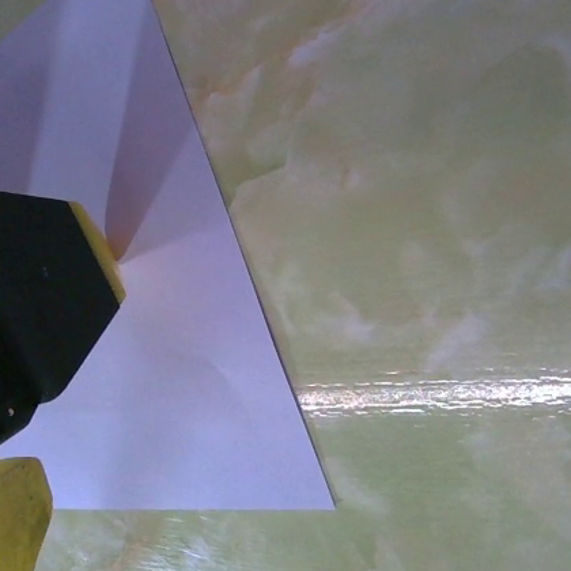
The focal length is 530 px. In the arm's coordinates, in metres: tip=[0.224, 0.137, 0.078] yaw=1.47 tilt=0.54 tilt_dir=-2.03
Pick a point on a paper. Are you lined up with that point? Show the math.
Paper: pixel (177, 416)
Going straight down, the gripper lands at: (424, 341)
Error right in the picture ≈ -0.096 m
Error up in the picture ≈ -0.048 m
Picture right, in the arm's axes = (cos(yaw), sin(yaw)) = (cos(1.47), sin(1.47)) = (0.101, 0.995)
Picture up, in the arm's axes = (-sin(yaw), cos(yaw)) = (-0.995, 0.101)
Move = error right × picture right + error up × picture up = -0.096 × (0.101, 0.995) + (-0.048) × (-0.995, 0.101) = (0.038, -0.100) m
Goal = tip + move = (0.224, 0.137) + (0.038, -0.100) = (0.262, 0.037) m
Length of the move = √(0.038² + (-0.100)²) = 0.107 m
Lined up (within 0.02 m)? 0.107 ≥ 0.02, so no
